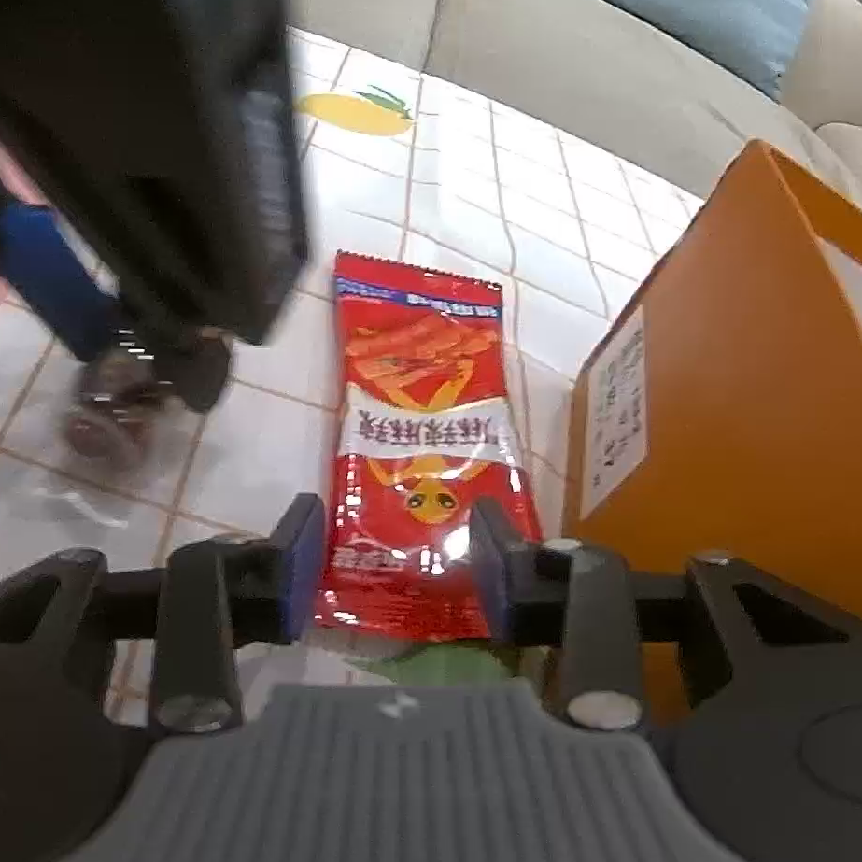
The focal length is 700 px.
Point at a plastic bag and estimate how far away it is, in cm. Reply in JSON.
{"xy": [430, 430], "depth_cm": 19.5}
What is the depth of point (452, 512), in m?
0.177
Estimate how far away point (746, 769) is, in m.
0.047
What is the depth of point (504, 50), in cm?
53.8
